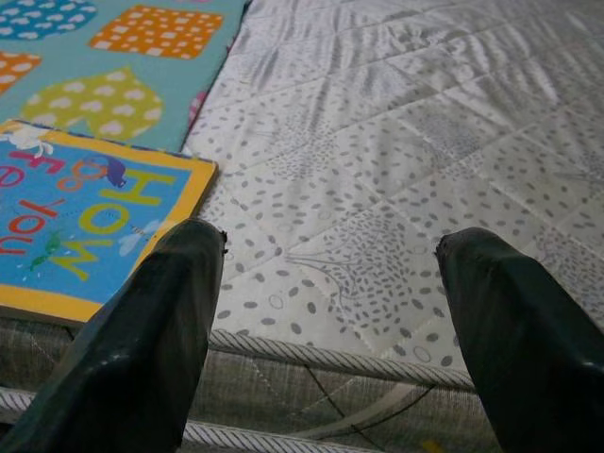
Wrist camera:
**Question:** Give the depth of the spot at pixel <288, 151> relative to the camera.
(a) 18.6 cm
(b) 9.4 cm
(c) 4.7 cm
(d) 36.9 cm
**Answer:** d

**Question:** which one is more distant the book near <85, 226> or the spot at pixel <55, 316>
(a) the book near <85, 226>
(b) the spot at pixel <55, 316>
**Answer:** a

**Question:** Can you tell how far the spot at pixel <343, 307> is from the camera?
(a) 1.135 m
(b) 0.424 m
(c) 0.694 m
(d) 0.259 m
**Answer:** d

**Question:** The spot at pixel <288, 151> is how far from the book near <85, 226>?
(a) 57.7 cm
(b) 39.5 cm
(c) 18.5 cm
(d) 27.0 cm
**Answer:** c

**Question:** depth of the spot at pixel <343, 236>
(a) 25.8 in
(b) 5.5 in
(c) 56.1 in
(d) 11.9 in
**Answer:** d

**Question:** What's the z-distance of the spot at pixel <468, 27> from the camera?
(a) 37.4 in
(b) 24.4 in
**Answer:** b

